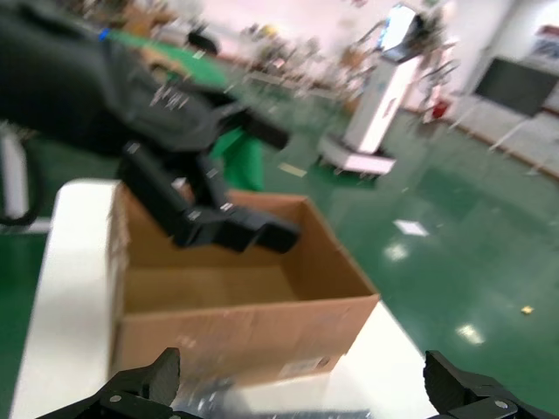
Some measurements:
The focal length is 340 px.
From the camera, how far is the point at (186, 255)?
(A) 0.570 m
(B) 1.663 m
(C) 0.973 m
A
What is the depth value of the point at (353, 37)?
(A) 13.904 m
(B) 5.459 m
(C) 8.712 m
B
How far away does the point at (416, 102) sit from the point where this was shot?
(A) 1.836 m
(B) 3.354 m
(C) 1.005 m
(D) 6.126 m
D
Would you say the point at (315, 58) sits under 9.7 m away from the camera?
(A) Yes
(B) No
A
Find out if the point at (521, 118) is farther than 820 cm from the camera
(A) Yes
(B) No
B
